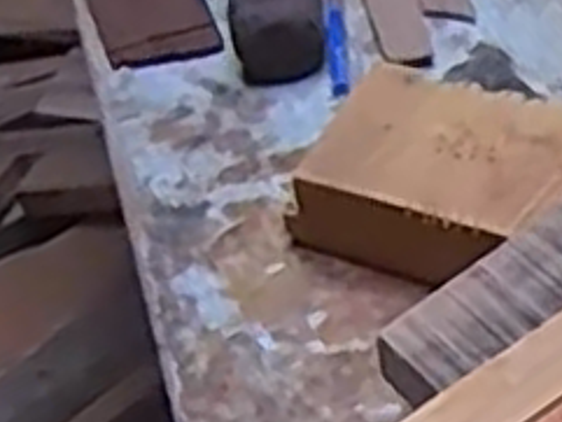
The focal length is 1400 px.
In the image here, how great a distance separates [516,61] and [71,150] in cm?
87.4

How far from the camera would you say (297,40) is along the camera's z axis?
0.600 meters

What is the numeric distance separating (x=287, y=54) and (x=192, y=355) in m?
0.157

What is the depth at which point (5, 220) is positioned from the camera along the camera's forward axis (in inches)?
56.35

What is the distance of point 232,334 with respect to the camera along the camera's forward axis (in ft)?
1.685

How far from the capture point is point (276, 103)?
0.602 meters

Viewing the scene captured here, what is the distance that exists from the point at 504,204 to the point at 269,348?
9.9 centimetres

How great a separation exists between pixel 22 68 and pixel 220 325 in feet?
3.824

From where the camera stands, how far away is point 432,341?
1.374 ft

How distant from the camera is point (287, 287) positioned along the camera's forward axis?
0.525 m

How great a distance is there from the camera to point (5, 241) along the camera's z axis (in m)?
1.438

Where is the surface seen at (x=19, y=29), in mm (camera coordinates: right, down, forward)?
(-319, -223, 1722)

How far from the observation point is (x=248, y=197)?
1.842ft

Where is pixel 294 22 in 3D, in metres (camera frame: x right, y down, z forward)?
(0.006, -0.080, 0.593)

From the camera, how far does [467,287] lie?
17.04 inches

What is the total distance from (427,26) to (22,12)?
115.4 cm

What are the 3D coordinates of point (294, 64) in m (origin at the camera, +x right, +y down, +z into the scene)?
(0.006, -0.064, 0.607)
